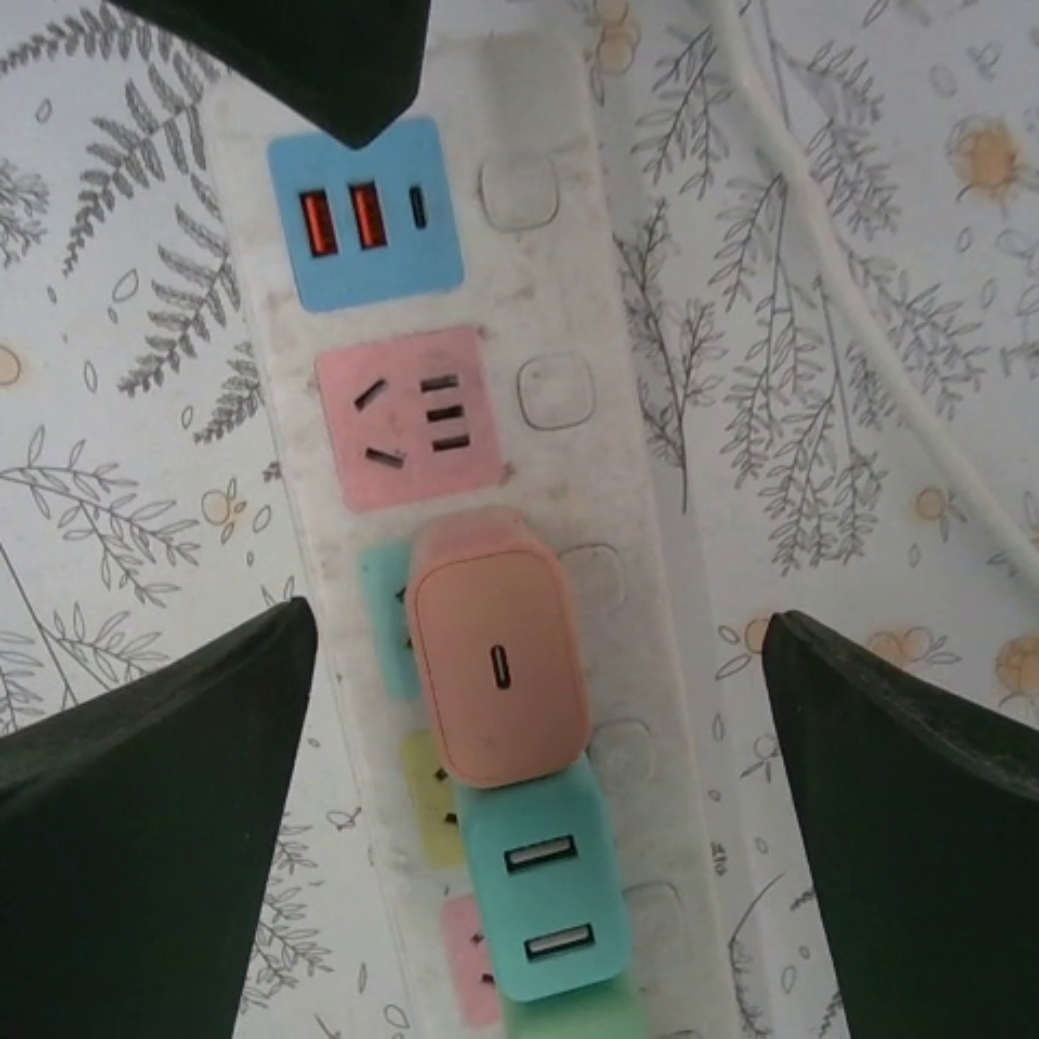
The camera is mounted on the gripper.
Measuring distance in pixels from the image's bottom edge, which of the pink plug or the teal adapter is farther?
Options: the teal adapter | the pink plug
the pink plug

If someone viewed this photo upside down, would the teal adapter look lower than the pink plug to them?
Options: yes | no
no

